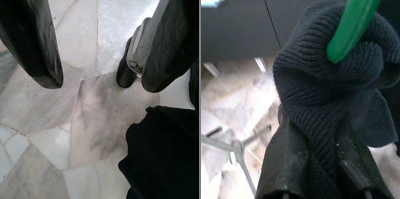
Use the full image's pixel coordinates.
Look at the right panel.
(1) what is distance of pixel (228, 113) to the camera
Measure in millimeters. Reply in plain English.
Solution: In camera coordinates, pixel (228, 113) has a depth of 1030 millimeters.
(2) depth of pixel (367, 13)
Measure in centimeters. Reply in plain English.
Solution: Relative to the camera, pixel (367, 13) sits at a depth of 6.3 centimeters.
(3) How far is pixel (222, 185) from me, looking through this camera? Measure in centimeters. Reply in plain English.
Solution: The depth of pixel (222, 185) is 80.4 centimeters.
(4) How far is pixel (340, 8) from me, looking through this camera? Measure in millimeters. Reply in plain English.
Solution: Pixel (340, 8) is at a depth of 65 millimeters.
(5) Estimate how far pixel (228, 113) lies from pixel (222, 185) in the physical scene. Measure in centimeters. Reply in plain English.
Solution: The 3D distance between pixel (222, 185) and pixel (228, 113) comes to 41.0 centimeters.
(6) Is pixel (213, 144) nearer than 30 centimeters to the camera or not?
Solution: no
